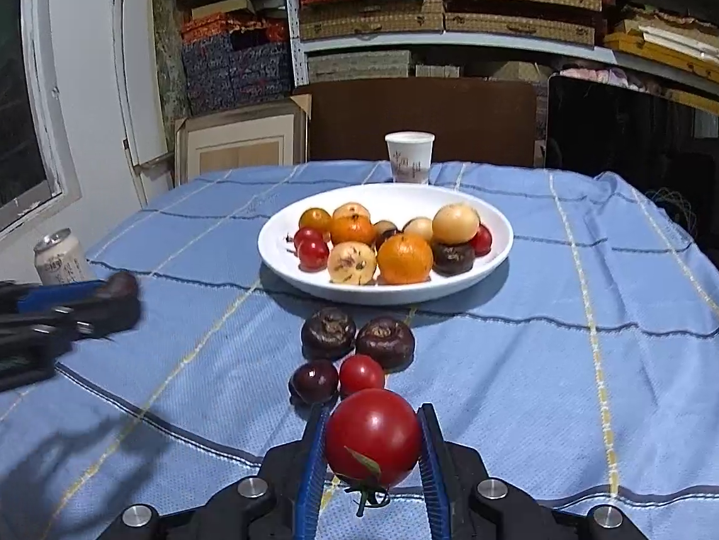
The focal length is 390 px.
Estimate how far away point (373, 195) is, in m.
0.48
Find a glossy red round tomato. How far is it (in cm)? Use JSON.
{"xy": [373, 438], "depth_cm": 10.4}
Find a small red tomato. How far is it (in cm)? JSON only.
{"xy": [361, 373], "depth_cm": 23.6}
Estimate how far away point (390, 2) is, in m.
1.01
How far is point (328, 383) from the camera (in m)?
0.24
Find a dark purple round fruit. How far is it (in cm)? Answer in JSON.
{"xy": [313, 381], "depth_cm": 23.4}
